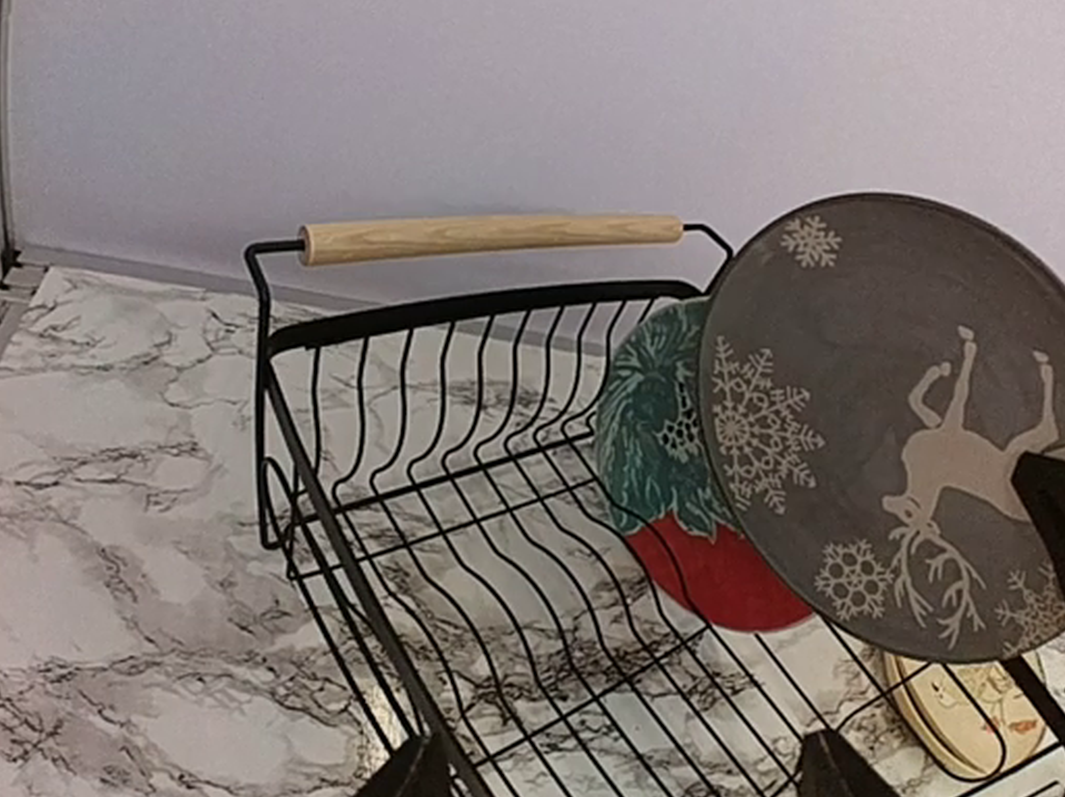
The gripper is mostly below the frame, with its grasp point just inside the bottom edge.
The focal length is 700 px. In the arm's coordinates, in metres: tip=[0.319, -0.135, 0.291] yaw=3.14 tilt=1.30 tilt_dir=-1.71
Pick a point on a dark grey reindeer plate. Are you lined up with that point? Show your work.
Dark grey reindeer plate: at (918, 432)
Going straight down, the gripper lands: below the picture
Gap right in the picture ≈ 0.153 m
Gap up in the picture ≈ 0.164 m
Picture right, in the arm's axes = (cos(yaw), sin(yaw)) = (cos(3.14), sin(3.14)) = (-1.000, 0.002)
Picture up, in the arm's axes = (-sin(yaw), cos(yaw)) = (-0.002, -1.000)
Move = gap right * picture right + gap up * picture up = 0.153 * (-1.000, 0.002) + 0.164 * (-0.002, -1.000) = (-0.153, -0.164) m
New position = tip + move = (0.319, -0.135) + (-0.153, -0.164) = (0.166, -0.299) m
Distance to move = sqrt((-0.153)^2 + (-0.164)^2) = 0.224 m
Lined up (within 0.02 m)? 0.224 >= 0.02, so no
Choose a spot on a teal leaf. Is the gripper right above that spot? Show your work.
Teal leaf: at (681, 495)
Going straight down, the gripper lands: below the picture
Gap right in the picture ≈ 0.149 m
Gap up in the picture ≈ 0.280 m
Picture right, in the arm's axes = (cos(yaw), sin(yaw)) = (cos(3.14), sin(3.14)) = (-1.000, 0.002)
Picture up, in the arm's axes = (-sin(yaw), cos(yaw)) = (-0.002, -1.000)
Move = gap right * picture right + gap up * picture up = 0.149 * (-1.000, 0.002) + 0.280 * (-0.002, -1.000) = (-0.150, -0.280) m
New position = tip + move = (0.319, -0.135) + (-0.150, -0.280) = (0.169, -0.415) m
Distance to move = sqrt((-0.150)^2 + (-0.280)^2) = 0.318 m
Lined up (within 0.02 m)? 0.318 >= 0.02, so no
